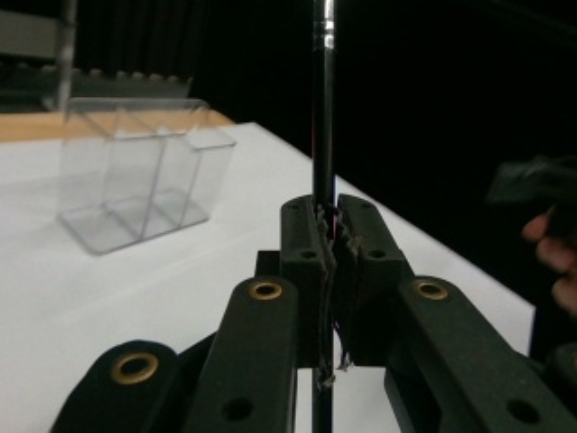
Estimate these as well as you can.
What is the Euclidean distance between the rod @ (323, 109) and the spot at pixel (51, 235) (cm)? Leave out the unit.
28.0

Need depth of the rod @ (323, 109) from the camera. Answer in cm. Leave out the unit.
9.9

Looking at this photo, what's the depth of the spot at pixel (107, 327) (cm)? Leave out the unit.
25.3

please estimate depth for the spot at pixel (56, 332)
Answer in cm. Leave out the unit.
23.7

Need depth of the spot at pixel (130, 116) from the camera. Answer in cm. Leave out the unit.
31.3

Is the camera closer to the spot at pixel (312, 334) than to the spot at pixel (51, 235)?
yes

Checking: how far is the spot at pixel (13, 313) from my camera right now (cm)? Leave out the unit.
23.6

